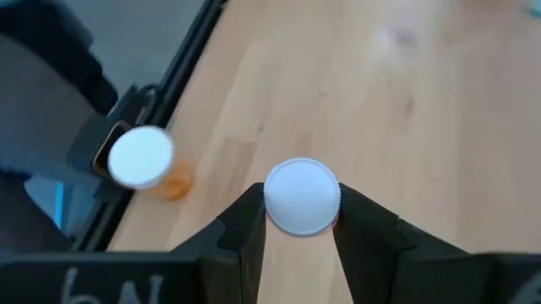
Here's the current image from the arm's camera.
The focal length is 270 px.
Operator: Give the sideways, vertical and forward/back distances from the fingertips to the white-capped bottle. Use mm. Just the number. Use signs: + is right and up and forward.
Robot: (0, 9, -15)
